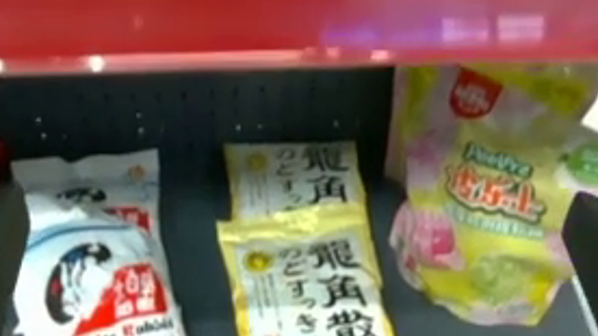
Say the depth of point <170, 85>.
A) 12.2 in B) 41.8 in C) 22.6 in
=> C) 22.6 in
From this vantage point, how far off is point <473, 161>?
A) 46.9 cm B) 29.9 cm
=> A) 46.9 cm
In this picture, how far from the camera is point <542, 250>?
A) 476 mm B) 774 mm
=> A) 476 mm
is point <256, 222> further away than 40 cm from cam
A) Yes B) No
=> A) Yes
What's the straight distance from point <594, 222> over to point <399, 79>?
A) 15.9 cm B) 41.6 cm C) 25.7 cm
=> B) 41.6 cm
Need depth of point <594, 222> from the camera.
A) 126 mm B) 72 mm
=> A) 126 mm
